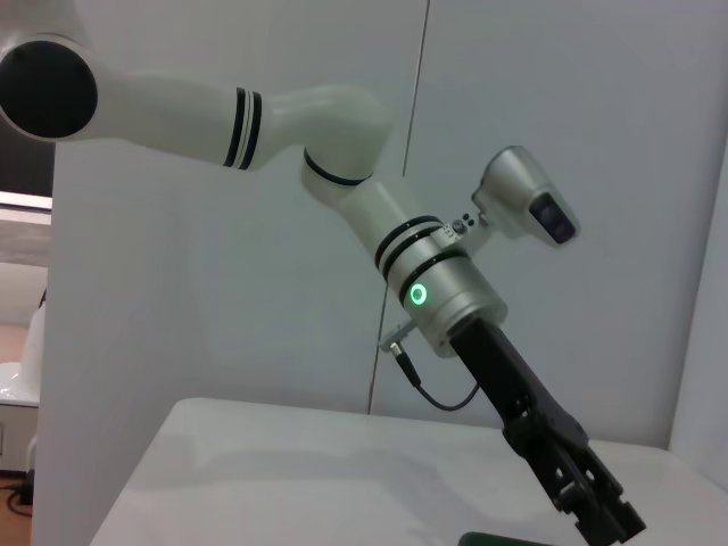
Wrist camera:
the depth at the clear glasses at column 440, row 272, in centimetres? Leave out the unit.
not found
